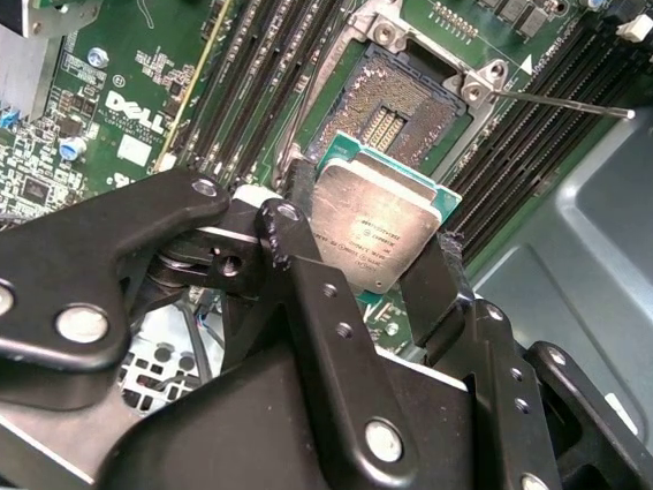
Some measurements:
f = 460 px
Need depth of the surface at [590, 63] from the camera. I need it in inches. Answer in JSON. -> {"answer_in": 7.5}
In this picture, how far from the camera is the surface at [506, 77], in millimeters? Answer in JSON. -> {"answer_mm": 196}
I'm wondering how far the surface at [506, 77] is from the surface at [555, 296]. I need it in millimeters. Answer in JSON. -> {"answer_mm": 98}
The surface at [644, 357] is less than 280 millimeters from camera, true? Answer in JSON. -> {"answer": true}
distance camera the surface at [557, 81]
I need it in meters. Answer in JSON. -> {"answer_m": 0.195}
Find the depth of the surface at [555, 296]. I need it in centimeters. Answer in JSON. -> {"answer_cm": 19.7}
